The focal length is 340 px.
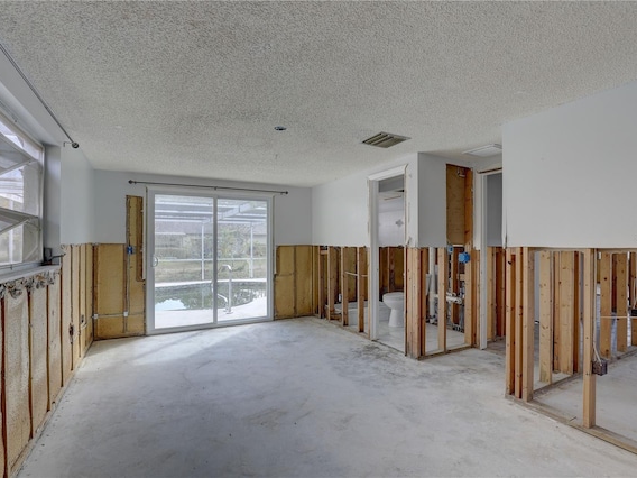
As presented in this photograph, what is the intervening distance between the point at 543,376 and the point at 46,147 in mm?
4889

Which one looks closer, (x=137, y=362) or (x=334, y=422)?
(x=334, y=422)

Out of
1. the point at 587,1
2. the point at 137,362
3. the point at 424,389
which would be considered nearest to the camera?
the point at 587,1

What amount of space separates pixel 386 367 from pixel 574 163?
2.57m

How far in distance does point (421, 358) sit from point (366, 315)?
1.96 metres

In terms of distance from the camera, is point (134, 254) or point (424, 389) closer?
point (424, 389)

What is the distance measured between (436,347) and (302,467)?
9.28ft

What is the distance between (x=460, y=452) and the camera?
216 centimetres

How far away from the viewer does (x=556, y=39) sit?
68.2 inches

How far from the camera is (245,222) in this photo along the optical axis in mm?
5889

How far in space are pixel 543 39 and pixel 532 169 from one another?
1.25 meters

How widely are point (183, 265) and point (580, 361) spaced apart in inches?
207

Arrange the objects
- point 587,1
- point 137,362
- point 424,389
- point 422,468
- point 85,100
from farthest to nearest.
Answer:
1. point 137,362
2. point 424,389
3. point 85,100
4. point 422,468
5. point 587,1

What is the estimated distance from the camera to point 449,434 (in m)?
2.36

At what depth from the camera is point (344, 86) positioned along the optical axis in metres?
2.25

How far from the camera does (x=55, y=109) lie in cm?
258

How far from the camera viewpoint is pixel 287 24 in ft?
5.24

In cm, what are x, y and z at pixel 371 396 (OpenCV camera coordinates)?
(47, 138, 296)

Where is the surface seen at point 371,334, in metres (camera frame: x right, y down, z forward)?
(0.75, 1.36, 4.79)

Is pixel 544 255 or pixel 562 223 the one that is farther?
pixel 544 255

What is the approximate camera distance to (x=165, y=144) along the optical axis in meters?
3.54

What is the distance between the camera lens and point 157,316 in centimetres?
514

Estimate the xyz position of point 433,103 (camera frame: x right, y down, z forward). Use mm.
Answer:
(863, -1016, 2545)
